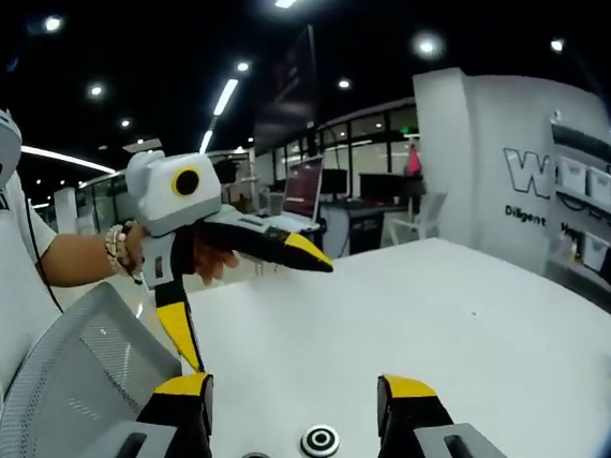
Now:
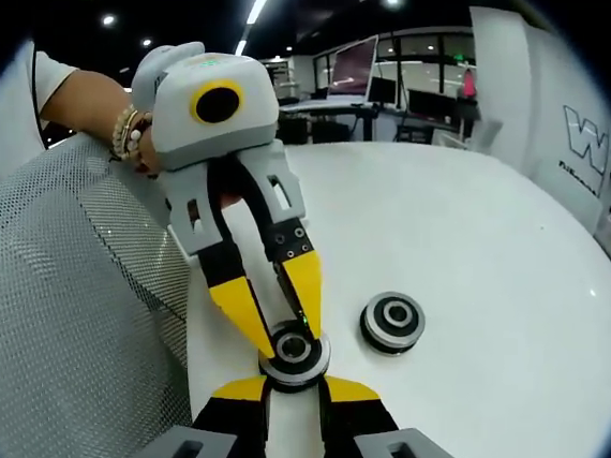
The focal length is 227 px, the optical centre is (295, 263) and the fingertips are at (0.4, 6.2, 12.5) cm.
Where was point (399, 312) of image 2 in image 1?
[321, 437]
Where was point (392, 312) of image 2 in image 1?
[318, 437]
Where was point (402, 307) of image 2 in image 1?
[324, 434]
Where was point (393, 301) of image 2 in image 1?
[318, 431]
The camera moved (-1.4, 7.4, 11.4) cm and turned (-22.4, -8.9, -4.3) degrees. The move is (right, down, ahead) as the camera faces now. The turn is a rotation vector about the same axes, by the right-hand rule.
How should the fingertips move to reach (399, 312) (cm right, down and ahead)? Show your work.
Match in image 1: (321, 437)
Lens distortion: too large to triangulate
Estimated depth ≈ 13.6 cm
Right of the camera ≈ 6.8 cm
Down from the camera ≈ 3.2 cm
From the fingertips = (right, down, depth) - fingertips = (6.8, 3.2, 13.6) - (0.4, 6.2, 12.5) = (6.4, -3.0, 1.1) cm
Would the fingertips close on that exact spot? no
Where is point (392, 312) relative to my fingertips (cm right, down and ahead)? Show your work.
Match in image 1: (318, 437)
Lens distortion: too large to triangulate
Estimated depth ≈ 13.7 cm
Right of the camera ≈ 6.4 cm
Down from the camera ≈ 3.2 cm
From the fingertips = (right, down, depth) - fingertips = (6.4, 3.2, 13.7) - (0.4, 6.2, 12.5) = (6.0, -3.0, 1.2) cm
Would the fingertips close on that exact spot? no
